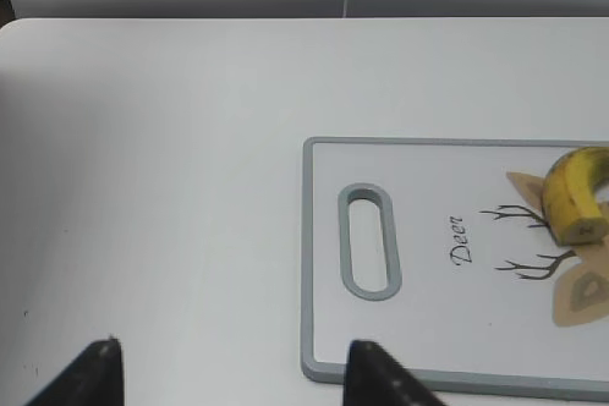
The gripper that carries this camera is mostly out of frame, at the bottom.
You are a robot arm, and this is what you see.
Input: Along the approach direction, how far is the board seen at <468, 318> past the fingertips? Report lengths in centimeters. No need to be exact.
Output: 25
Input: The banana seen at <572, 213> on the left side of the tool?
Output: no
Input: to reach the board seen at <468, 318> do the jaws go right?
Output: yes
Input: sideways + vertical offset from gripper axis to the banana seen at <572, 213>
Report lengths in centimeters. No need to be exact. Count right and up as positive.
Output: [24, -6]
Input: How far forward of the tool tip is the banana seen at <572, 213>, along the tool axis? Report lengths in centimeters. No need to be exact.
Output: 29
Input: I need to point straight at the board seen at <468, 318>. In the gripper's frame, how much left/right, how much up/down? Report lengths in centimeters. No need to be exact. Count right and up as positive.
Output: [16, -12]
